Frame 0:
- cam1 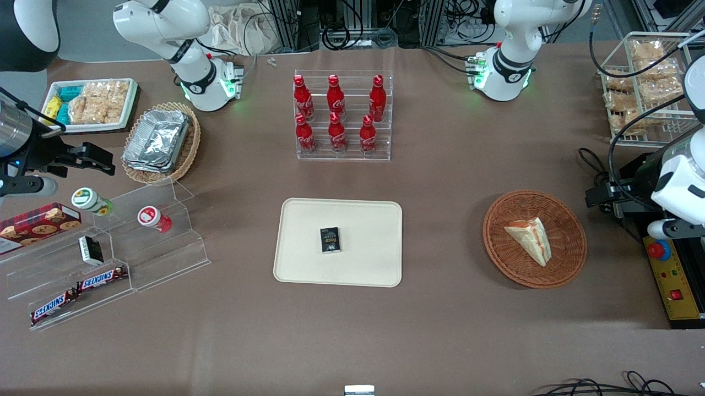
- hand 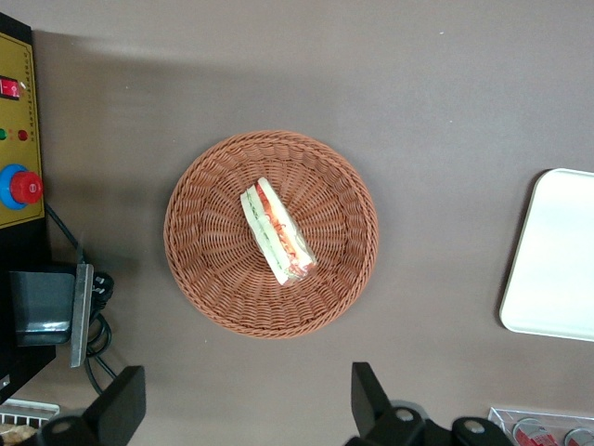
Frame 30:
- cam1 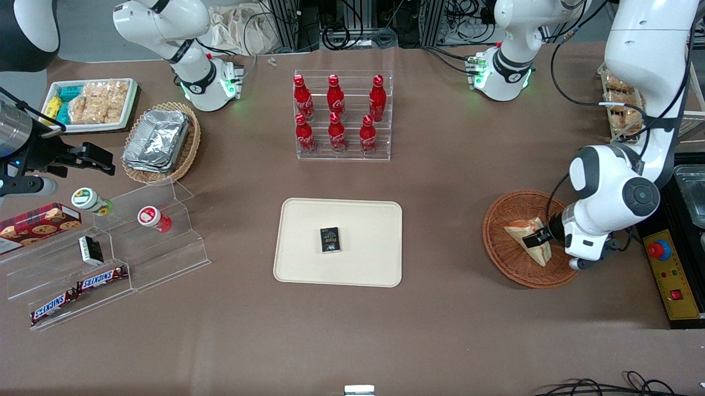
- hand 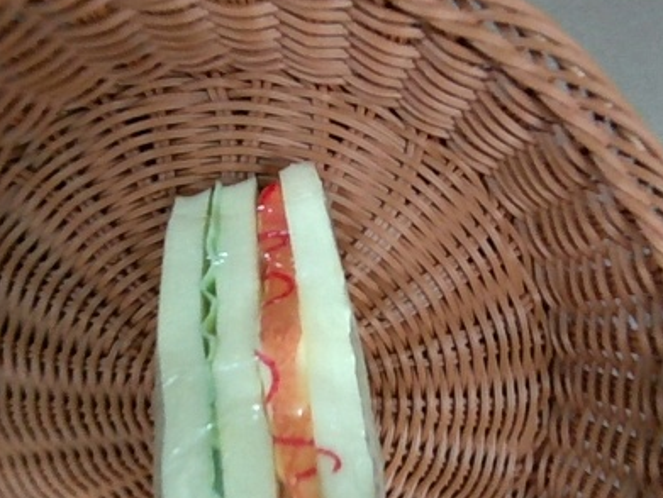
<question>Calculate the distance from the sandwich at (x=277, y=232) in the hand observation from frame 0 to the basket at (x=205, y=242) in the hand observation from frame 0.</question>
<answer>~14.2 centimeters</answer>
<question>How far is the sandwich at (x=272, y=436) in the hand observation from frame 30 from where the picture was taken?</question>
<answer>~15.2 centimeters</answer>
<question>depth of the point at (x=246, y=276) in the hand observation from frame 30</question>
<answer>~17.1 centimeters</answer>
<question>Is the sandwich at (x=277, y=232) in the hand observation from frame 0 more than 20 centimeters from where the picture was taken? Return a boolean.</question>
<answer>True</answer>
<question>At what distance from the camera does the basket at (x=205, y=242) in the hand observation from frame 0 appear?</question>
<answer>~54.0 centimeters</answer>
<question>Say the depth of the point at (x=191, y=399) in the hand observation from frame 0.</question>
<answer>~60.8 centimeters</answer>
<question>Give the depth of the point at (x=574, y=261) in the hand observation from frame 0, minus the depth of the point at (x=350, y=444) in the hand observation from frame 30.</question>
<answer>41.9 centimeters</answer>
